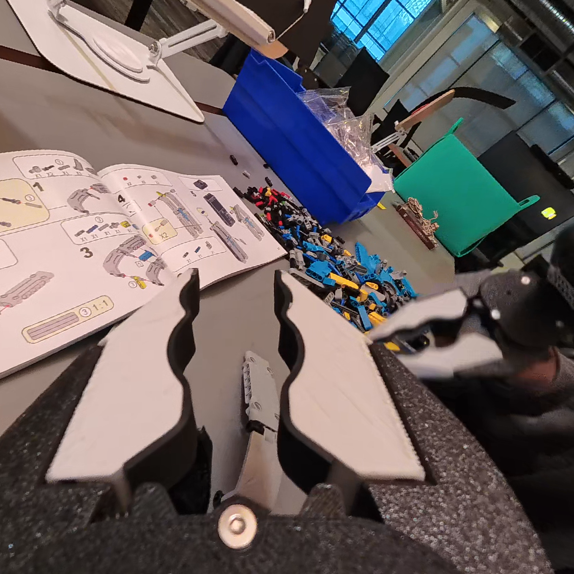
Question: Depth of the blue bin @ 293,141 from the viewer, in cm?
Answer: 54.6 centimetres

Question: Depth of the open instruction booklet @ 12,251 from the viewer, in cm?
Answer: 16.5 centimetres

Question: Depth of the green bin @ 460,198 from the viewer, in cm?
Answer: 138.8 centimetres

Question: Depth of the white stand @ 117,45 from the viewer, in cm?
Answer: 42.0 centimetres

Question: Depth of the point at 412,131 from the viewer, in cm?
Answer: 488.9 centimetres

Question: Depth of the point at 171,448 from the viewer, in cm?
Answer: 6.4 centimetres

